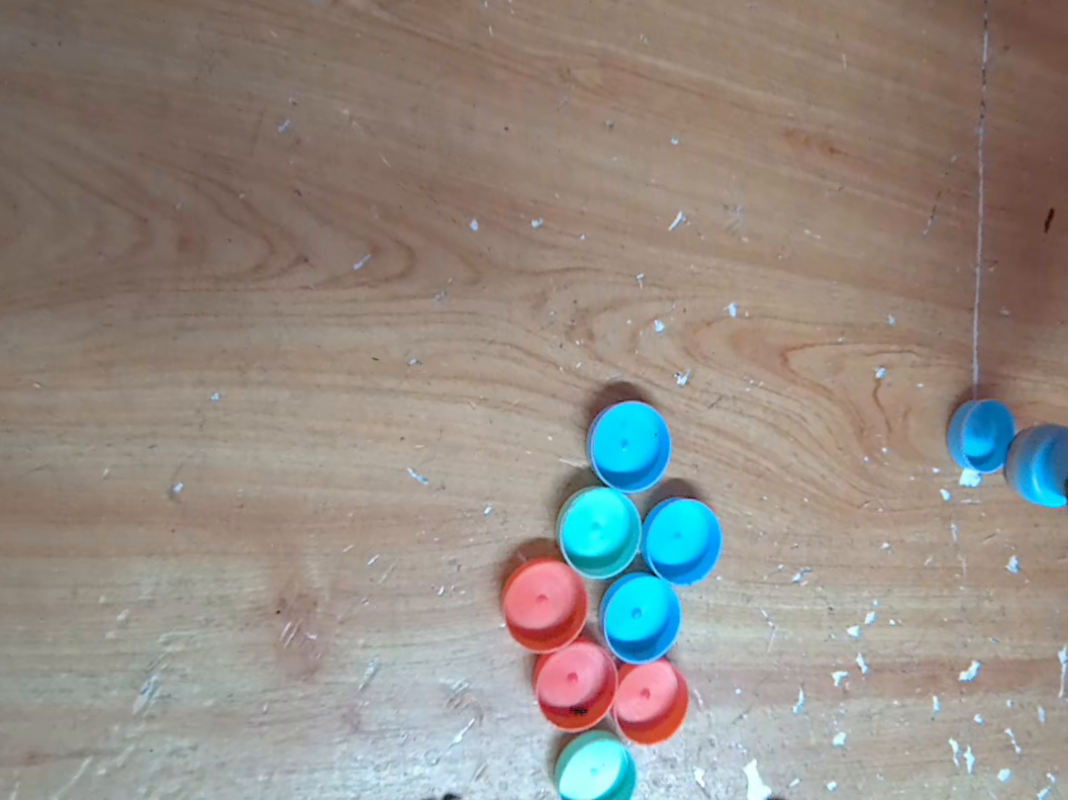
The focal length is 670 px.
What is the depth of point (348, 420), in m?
0.19
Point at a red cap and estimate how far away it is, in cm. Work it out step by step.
Pixel: (543, 596)
Endpoints: (531, 562), (559, 647)
Size in pixels = √((559 − 531)² + (647 − 562)²) = 89 px
Real size ≈ 2.8 cm
Depth = focal length × real size ÷ size in pixels = 670 × 2.8 ÷ 89 = 21.1 cm
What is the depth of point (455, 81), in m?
0.19
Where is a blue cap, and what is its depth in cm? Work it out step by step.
Pixel: (635, 605)
Endpoints: (626, 575), (654, 659)
Size in pixels = √((654 − 626)² + (659 − 575)²) = 89 px
Real size ≈ 3.0 cm
Depth = focal length × real size ÷ size in pixels = 670 × 3.0 ÷ 89 = 22.6 cm
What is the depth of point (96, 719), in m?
0.17
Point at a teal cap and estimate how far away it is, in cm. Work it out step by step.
Pixel: (597, 774)
Endpoints: (559, 793), (632, 761)
Size in pixels = √((632 − 559)² + (793 − 761)²) = 80 px
Real size ≈ 2.6 cm
Depth = focal length × real size ÷ size in pixels = 670 × 2.6 ÷ 80 = 21.8 cm
